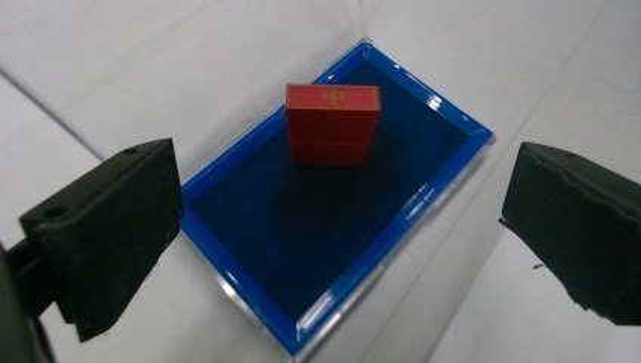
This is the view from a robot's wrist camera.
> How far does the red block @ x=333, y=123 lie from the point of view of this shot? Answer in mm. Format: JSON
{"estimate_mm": 120}
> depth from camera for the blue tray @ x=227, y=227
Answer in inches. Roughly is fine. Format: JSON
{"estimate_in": 5}
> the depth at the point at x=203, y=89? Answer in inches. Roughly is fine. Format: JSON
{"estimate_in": 7}
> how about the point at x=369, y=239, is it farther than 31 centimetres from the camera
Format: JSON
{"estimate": false}
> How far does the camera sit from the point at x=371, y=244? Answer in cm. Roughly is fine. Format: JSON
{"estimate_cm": 14}
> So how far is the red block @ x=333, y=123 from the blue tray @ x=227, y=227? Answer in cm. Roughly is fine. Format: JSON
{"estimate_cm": 6}
